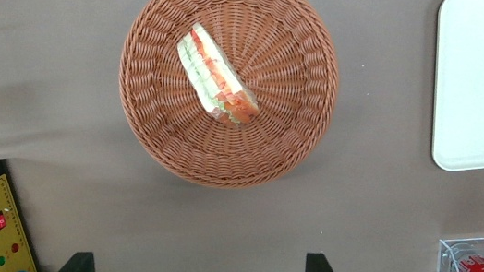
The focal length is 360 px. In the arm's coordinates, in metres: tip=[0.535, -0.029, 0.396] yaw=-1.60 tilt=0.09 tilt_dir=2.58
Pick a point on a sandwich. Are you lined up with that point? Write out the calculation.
Sandwich: pixel (216, 75)
Where the gripper would land: (231, 117)
Gap right in the picture ≈ -0.013 m
Gap up in the picture ≈ 0.069 m
Picture right, in the arm's axes = (cos(yaw), sin(yaw)) = (cos(-1.60), sin(-1.60)) = (-0.029, -1.000)
Picture up, in the arm's axes = (-sin(yaw), cos(yaw)) = (1.000, -0.029)
Move = gap right × picture right + gap up × picture up = -0.013 × (-0.029, -1.000) + 0.069 × (1.000, -0.029) = (0.069, 0.011) m
Goal = tip + move = (0.535, -0.029) + (0.069, 0.011) = (0.604, -0.018) m
Length of the move = √(0.069² + 0.011²) = 0.070 m
Lined up (within 0.02 m)? 0.070 ≥ 0.02, so no
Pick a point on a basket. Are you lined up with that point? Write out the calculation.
Basket: pixel (282, 130)
Where the gripper would land: (231, 117)
Gap right in the picture ≈ 0.076 m
Gap up in the picture ≈ -0.018 m
Picture right, in the arm's axes = (cos(yaw), sin(yaw)) = (cos(-1.60), sin(-1.60)) = (-0.029, -1.000)
Picture up, in the arm's axes = (-sin(yaw), cos(yaw)) = (1.000, -0.029)
Move = gap right × picture right + gap up × picture up = 0.076 × (-0.029, -1.000) + (-0.018) × (1.000, -0.029) = (-0.020, -0.075) m
Goal = tip + move = (0.535, -0.029) + (-0.020, -0.075) = (0.515, -0.104) m
Length of the move = √((-0.020)² + (-0.075)²) = 0.078 m
Lined up (within 0.02 m)? 0.078 ≥ 0.02, so no
